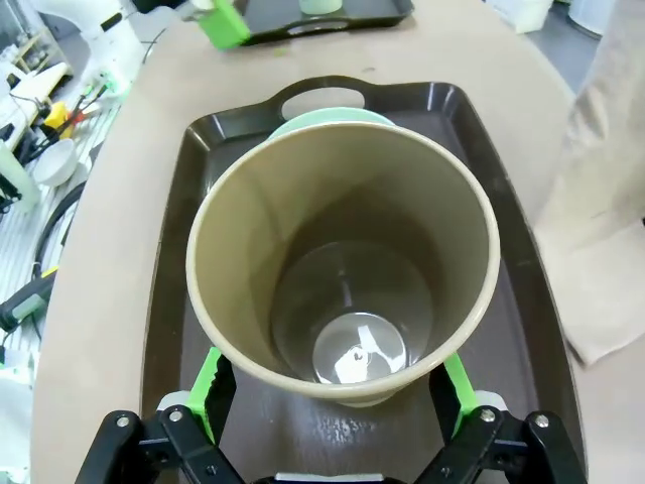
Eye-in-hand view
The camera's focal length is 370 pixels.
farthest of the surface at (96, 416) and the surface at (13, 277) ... surface at (13, 277)
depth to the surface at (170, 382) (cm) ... 23.5
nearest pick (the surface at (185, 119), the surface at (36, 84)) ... surface at (185, 119)
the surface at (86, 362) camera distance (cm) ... 26.2
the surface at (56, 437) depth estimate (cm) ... 22.8
